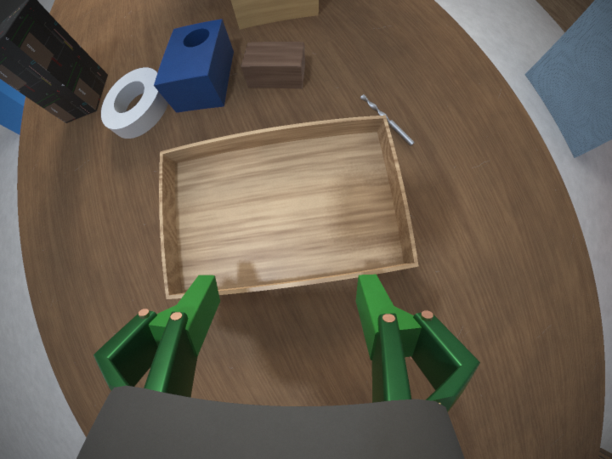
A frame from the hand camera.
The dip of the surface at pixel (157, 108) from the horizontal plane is 90 degrees.
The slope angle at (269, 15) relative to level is 90 degrees.
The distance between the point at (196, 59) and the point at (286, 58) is 6.3 centimeters.
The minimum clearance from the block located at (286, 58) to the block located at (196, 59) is 1.8 centimeters.
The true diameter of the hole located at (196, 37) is 2.1 centimeters.
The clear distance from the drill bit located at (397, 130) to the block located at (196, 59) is 10.3 centimeters.
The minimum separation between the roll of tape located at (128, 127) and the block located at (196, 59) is 1.0 centimeters.
